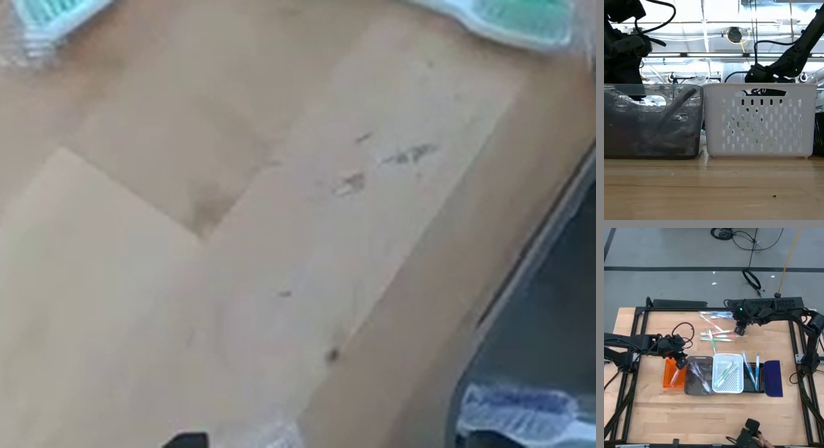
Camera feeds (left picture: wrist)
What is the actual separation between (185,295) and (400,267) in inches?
2.28

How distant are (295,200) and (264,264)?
0.066ft

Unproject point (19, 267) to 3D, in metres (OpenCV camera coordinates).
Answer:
(-0.071, 0.011, 0.208)

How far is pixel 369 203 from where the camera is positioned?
0.751 ft

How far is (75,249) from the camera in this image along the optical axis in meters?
0.212

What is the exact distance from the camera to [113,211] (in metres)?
0.217

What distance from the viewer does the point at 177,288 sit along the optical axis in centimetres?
21.3

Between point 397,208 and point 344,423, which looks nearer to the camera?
point 344,423

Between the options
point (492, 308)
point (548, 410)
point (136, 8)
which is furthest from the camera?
point (136, 8)

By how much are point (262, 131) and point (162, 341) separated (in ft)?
0.213

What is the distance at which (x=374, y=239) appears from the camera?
22.5cm

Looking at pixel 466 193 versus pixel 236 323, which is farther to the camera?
pixel 466 193

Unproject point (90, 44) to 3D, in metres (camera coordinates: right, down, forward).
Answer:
(-0.058, -0.049, 0.234)

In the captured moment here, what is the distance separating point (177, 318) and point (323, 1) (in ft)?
0.342

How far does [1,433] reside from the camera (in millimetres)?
193

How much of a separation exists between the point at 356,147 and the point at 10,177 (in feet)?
0.307

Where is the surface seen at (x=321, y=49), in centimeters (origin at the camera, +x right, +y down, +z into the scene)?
(0.6, -4.9, 24.4)

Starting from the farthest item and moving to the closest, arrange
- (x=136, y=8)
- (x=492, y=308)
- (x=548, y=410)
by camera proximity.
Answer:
(x=136, y=8)
(x=492, y=308)
(x=548, y=410)

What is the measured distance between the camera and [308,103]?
0.778 ft

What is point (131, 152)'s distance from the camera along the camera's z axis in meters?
0.224

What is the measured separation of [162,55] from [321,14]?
0.157 ft

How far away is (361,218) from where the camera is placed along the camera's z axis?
8.94 inches

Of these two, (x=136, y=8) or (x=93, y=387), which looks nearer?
(x=93, y=387)
